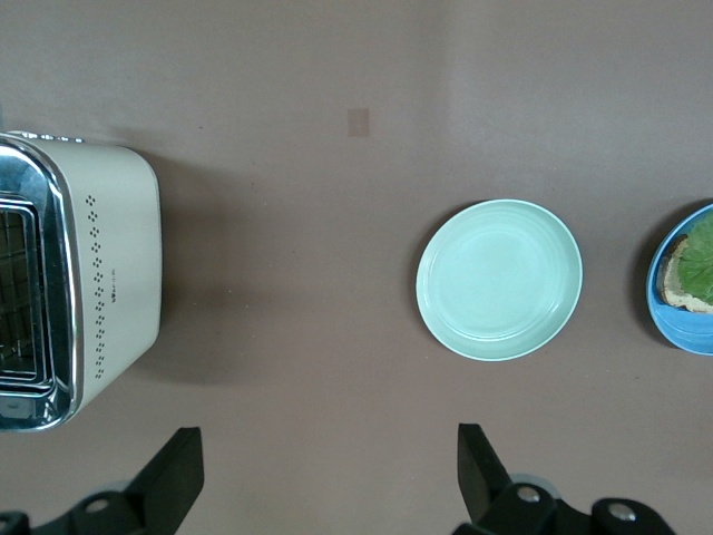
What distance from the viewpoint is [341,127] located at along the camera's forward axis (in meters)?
0.484

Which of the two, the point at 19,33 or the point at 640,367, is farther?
the point at 640,367

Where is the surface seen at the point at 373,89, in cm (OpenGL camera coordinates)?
(1.5, 20.2, -47.5)

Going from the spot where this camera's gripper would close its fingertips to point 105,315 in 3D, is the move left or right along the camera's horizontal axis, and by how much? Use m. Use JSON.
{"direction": "left", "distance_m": 0.218}

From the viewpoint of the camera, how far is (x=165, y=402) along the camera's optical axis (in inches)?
22.01

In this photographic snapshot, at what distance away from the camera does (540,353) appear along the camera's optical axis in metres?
0.556

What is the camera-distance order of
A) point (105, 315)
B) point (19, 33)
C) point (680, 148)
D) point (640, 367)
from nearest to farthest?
point (105, 315)
point (19, 33)
point (680, 148)
point (640, 367)

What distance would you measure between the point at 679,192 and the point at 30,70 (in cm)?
74.8

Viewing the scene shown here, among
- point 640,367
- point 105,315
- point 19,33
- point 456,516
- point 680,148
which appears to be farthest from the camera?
point 456,516

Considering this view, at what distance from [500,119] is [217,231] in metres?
0.350

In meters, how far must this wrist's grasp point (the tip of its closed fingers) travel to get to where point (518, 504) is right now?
0.080

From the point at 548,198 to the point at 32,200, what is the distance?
1.657ft

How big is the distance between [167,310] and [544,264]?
0.463 m

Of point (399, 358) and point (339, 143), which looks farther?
point (399, 358)

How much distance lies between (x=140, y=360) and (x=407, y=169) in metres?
0.406

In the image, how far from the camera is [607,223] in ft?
1.700

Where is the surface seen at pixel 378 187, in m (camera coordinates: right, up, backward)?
(0.021, 0.098, -0.501)

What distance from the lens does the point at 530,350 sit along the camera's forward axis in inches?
20.75

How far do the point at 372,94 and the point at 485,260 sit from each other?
23.1 centimetres

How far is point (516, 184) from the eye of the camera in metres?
0.505

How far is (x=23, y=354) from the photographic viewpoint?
0.373 metres

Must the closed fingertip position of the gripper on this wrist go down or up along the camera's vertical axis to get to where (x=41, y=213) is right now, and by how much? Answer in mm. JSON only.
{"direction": "up", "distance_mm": 106}

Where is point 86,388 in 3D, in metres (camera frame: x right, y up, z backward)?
(-0.239, -0.101, -0.374)

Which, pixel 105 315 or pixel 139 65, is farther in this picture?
pixel 139 65

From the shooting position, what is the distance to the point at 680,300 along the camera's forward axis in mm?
518

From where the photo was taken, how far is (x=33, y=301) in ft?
1.108

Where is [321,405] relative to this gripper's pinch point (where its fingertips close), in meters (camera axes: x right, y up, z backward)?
(-0.040, -0.112, -0.401)
